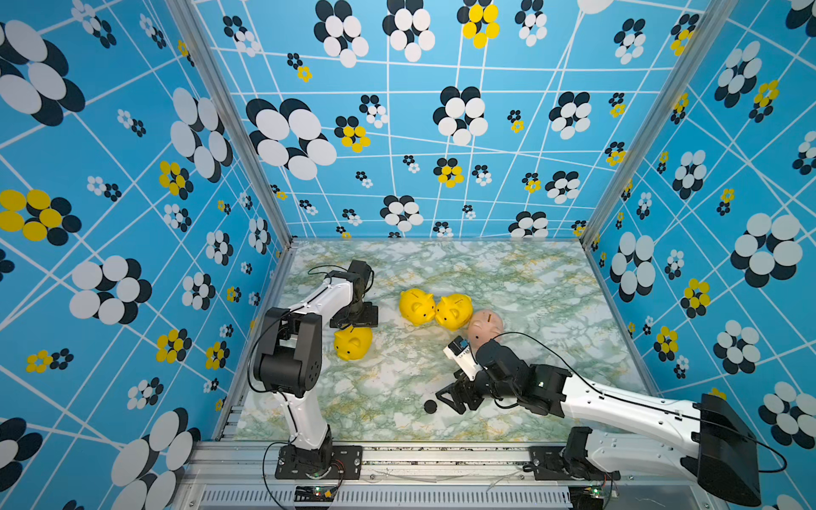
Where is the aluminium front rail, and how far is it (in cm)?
(619, 496), 69.7 cm
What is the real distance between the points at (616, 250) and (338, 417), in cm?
104.1
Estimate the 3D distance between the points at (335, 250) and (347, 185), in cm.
25.4
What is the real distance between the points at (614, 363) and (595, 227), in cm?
53.2
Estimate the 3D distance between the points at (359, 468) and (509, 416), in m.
0.397
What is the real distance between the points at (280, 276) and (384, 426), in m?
0.661
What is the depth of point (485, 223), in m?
1.220
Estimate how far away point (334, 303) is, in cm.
62.3
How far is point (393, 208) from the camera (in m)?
1.164
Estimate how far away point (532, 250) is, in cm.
119.4
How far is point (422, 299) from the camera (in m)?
0.943
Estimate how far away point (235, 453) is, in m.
0.790
